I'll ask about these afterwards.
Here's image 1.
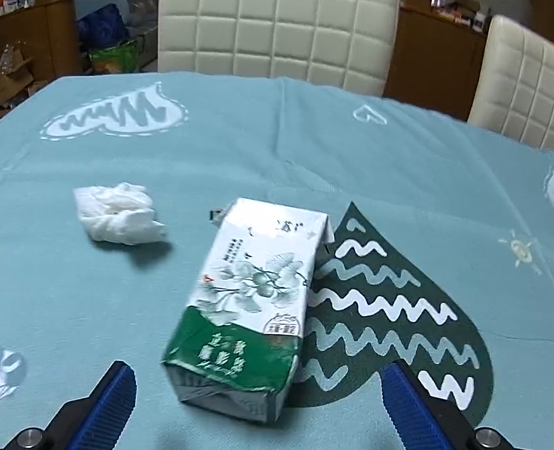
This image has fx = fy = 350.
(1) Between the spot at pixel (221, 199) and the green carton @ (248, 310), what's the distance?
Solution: around 5.0 inches
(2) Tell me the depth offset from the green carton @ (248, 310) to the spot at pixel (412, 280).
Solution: around 2.9 inches
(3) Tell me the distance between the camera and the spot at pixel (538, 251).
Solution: around 10.2 inches
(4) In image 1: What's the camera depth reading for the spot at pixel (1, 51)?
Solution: around 61.0 inches
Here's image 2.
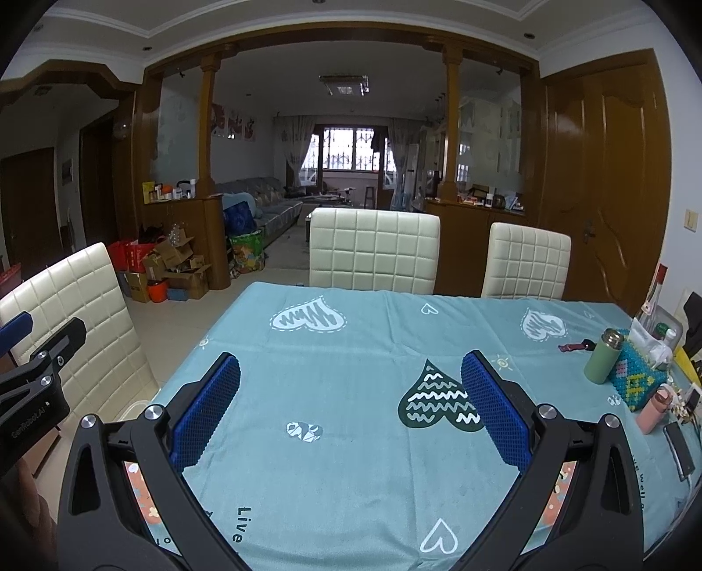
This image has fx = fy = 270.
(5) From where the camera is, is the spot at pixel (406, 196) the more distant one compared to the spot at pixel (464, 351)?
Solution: yes
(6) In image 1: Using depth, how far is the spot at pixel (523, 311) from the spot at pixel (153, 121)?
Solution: around 14.6 inches
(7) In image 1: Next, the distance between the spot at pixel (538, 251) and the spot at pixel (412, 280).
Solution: around 6.4 inches
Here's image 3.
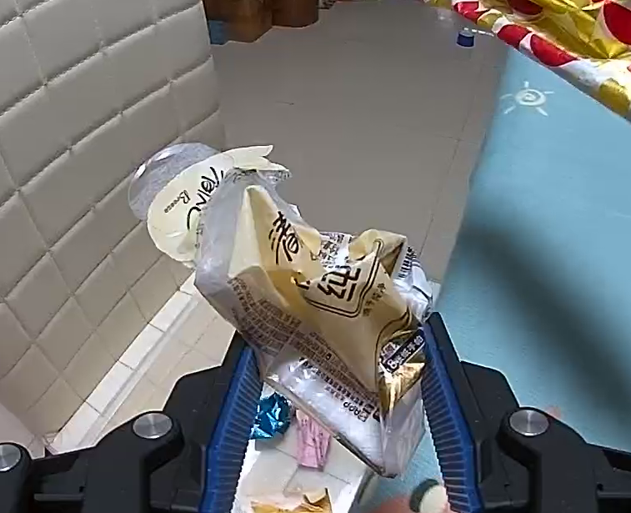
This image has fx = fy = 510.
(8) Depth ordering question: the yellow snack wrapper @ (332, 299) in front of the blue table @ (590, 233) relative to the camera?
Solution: yes
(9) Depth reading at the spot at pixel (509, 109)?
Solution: around 13.1 inches
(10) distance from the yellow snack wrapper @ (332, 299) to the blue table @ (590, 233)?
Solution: around 7.9 inches
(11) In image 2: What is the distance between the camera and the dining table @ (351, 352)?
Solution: around 19.6 inches
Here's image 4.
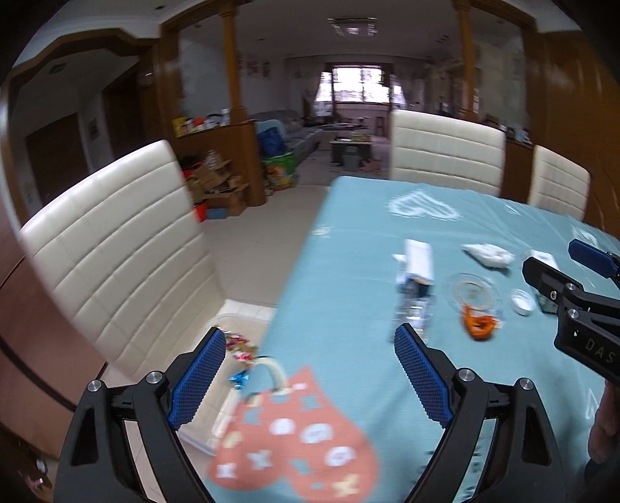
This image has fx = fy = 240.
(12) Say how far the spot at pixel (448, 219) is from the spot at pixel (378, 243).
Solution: around 7.3 inches
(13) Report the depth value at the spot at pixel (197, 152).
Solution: around 79.9 inches
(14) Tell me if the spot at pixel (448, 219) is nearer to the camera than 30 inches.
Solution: yes
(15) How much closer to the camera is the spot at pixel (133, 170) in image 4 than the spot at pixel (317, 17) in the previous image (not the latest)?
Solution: 73.2 inches
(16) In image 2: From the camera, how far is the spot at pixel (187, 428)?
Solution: around 2.5 inches
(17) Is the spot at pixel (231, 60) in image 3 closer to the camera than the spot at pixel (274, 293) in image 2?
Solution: no
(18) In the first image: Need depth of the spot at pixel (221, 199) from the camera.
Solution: around 9.9 inches
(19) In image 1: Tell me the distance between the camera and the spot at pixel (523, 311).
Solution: around 8.0 inches
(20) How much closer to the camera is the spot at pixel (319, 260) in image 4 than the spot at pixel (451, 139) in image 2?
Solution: 56.6 inches
